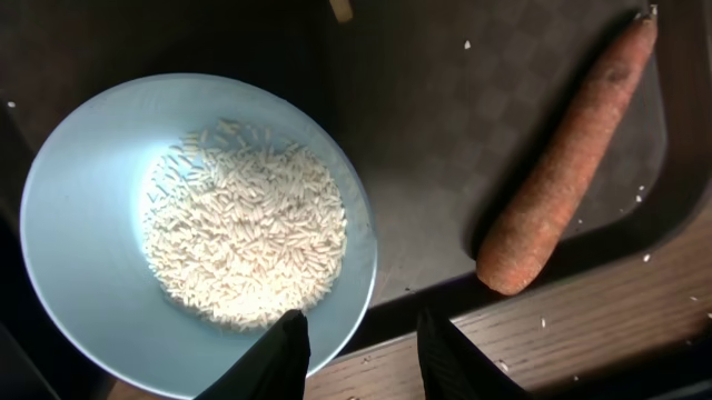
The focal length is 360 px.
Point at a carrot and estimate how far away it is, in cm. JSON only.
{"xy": [520, 242], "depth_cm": 15.0}
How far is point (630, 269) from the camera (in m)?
0.18
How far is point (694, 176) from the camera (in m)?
0.16
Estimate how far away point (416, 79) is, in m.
0.16
